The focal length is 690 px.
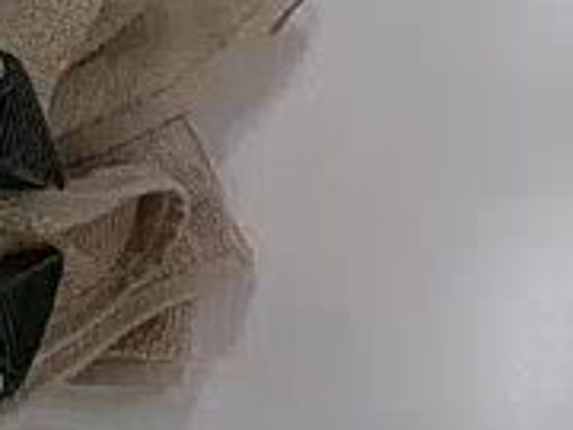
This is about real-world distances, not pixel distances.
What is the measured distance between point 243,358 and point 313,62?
144 millimetres

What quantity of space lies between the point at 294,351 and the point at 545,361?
112mm

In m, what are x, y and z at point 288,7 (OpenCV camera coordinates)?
(0.001, -0.089, 0.299)

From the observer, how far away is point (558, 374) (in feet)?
0.942

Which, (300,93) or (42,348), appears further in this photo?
(300,93)

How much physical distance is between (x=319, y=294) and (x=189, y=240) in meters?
0.059

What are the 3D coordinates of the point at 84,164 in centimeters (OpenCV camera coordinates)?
(-6.9, -1.7, 23.9)

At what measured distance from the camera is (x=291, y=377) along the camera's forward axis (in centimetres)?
25.1

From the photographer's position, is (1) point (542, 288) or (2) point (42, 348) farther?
(1) point (542, 288)

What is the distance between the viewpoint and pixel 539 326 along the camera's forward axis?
0.966 feet

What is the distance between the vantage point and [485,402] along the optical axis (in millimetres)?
270

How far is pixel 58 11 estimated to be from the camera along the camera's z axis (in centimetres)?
21.2

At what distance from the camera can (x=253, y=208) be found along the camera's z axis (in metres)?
0.275

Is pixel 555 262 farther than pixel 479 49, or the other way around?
pixel 479 49

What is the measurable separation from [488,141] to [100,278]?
20.0 cm

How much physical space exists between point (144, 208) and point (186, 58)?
6.9 centimetres

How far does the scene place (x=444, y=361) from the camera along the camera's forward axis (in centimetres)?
27.3

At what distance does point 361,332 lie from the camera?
0.268 m

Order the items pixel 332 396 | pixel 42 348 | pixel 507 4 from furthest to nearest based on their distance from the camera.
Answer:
pixel 507 4, pixel 332 396, pixel 42 348

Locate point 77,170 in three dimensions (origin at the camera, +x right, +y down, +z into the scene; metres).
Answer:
(-0.071, -0.015, 0.237)

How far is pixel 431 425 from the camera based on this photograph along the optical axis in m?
0.259

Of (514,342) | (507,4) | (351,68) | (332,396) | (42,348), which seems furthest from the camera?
(507,4)

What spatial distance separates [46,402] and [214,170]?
0.107m
